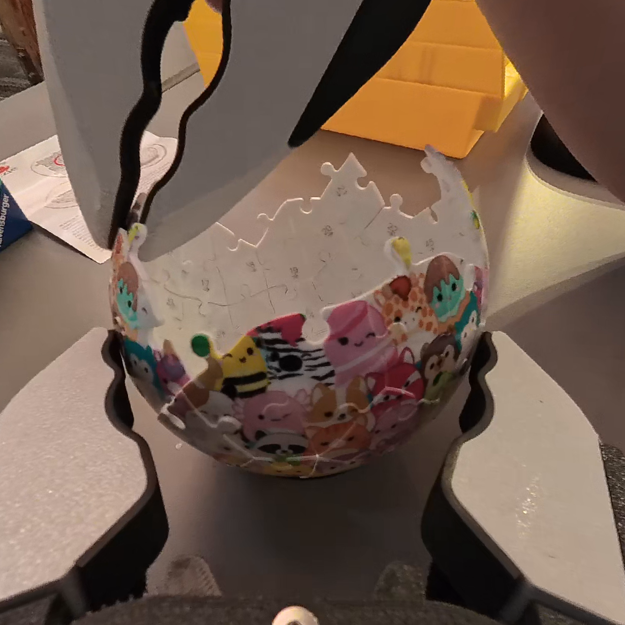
### Can you tell me which is farther away, the puzzle ball at pixel (340, 361) or the yellow bin at pixel (419, 97)? Tell me briefly.
Farther: the yellow bin

### I want to know how far the paper sheet at pixel (50, 186) is from the camera. Answer in a sentence.
It's 0.337 m away.

### What's the length of the vector from the yellow bin at pixel (419, 97) to the puzzle ball at pixel (340, 361)? Answer in a sentence.
It's about 0.298 m.

